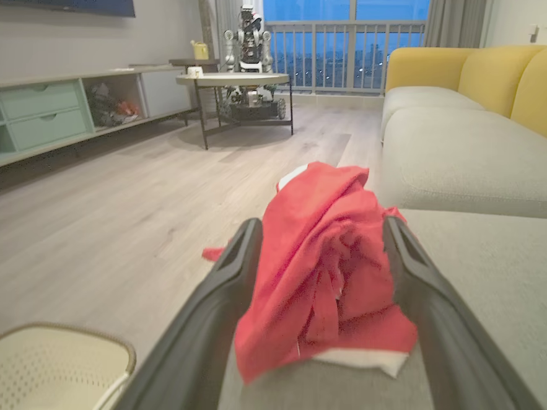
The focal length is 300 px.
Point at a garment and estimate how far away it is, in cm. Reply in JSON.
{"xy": [326, 274], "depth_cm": 24.4}
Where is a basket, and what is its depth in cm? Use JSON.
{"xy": [30, 366], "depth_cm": 58.5}
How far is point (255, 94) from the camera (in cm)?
269.4
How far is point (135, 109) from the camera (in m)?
2.086
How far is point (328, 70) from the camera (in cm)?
341.1
